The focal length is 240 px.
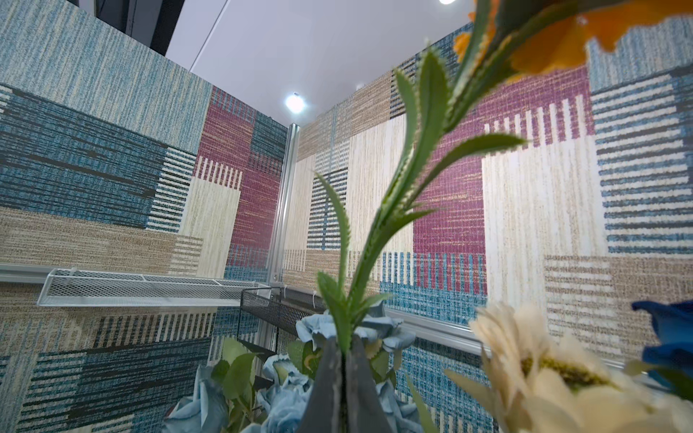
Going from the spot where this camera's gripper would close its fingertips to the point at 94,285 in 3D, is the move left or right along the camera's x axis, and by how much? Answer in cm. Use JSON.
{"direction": "left", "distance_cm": 51.6}

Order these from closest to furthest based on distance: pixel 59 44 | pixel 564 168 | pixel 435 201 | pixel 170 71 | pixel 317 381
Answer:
pixel 317 381 < pixel 564 168 < pixel 435 201 < pixel 59 44 < pixel 170 71

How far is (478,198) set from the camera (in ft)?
1.40

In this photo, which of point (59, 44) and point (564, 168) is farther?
point (59, 44)

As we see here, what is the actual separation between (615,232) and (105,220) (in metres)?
0.92

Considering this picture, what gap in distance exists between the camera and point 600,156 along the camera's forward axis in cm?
33.0

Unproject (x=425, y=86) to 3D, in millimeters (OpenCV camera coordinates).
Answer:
(25, -36, 73)

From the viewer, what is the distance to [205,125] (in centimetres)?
71.8

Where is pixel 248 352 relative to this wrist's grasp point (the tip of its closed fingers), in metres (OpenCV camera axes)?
(-0.086, 0.070, 0.132)

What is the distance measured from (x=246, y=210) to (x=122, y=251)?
31.3 centimetres

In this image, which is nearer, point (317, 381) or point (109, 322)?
point (317, 381)

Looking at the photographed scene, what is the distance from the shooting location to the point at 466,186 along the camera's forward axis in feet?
1.46

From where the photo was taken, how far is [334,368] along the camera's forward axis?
75mm

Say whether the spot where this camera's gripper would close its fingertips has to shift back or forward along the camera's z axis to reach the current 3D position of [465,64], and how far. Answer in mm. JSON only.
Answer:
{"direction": "back", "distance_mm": 18}

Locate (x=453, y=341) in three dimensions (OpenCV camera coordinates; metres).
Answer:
(0.170, 0.184, 0.375)

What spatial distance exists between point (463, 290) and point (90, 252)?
0.77m

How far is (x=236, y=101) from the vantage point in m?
0.79

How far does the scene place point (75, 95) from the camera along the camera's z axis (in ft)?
1.75

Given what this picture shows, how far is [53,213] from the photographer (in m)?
0.50

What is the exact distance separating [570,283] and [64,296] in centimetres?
85.0

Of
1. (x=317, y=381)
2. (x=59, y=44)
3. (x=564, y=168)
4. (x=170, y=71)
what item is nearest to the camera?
(x=317, y=381)

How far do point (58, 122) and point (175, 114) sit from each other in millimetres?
223

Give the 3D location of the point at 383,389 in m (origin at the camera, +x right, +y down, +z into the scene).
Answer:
(0.028, 0.115, 0.170)

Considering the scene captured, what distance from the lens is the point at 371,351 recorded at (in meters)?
0.19

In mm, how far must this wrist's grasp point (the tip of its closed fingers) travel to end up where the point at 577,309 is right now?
393

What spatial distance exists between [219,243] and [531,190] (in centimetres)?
75.5

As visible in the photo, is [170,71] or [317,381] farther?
[170,71]
